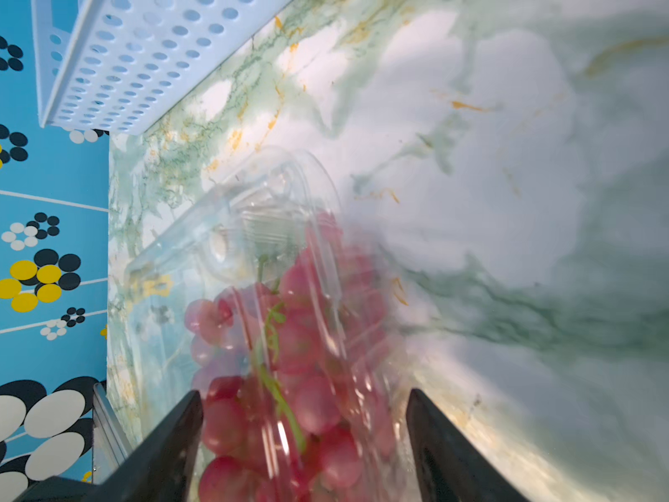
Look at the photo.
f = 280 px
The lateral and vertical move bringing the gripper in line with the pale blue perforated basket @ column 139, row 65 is 110 mm left and 106 mm up.
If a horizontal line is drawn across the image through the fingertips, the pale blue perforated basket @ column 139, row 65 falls above it.
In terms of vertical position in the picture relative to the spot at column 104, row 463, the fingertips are further up.
